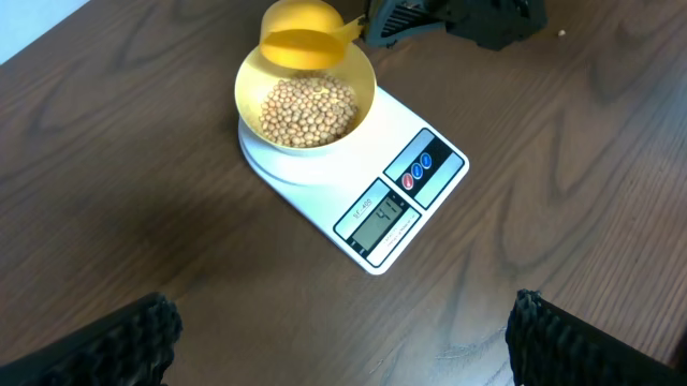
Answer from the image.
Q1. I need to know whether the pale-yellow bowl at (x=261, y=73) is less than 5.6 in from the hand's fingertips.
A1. No.

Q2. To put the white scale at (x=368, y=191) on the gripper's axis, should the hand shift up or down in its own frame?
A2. Down.

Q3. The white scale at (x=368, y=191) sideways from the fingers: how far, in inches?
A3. Right by 0.8 in.

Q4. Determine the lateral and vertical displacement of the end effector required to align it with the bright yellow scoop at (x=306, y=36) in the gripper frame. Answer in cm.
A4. Left by 2.7 cm, up by 6.3 cm.

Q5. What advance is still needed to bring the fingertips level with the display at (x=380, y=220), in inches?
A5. 8.3 in.

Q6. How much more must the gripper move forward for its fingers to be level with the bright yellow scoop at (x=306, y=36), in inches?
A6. 7.8 in.

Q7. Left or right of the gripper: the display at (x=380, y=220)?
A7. Right.

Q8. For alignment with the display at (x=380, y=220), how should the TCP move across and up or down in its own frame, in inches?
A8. Right by 1.3 in, down by 3.7 in.

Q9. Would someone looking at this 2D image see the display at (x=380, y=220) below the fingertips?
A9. No.

